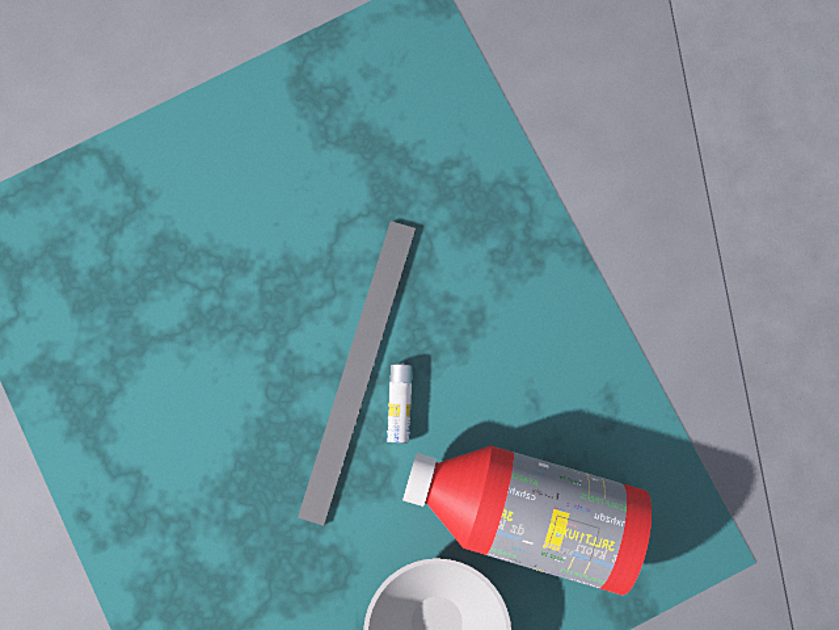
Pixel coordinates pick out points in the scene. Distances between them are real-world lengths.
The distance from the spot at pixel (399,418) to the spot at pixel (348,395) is 0.038 meters.
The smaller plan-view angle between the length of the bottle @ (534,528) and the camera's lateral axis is 16 deg.
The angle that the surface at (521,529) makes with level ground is 16 deg.
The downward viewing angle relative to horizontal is 84 deg.
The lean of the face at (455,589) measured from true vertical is 45 deg.
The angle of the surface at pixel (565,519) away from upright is 82 deg.
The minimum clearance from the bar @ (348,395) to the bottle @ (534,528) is 0.046 meters.
